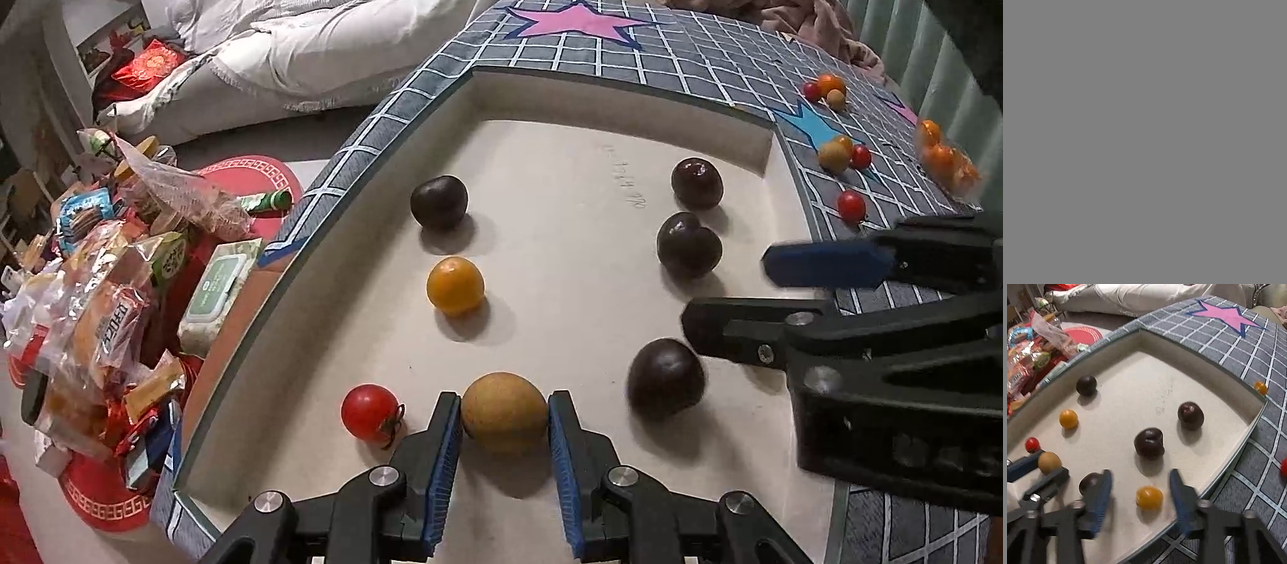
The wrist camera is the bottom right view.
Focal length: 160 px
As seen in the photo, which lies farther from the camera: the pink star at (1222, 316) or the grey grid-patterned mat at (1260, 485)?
The pink star.

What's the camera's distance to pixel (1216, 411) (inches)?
6.6 inches.

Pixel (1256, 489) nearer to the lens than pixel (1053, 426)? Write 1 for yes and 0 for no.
1

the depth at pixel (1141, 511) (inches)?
4.9 inches.

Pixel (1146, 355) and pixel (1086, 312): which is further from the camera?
Pixel (1086, 312).

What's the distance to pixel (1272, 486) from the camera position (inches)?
4.8 inches.

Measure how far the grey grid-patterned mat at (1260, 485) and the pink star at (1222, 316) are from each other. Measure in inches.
15.4 inches.

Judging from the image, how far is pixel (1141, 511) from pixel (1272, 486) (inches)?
5.5 inches.

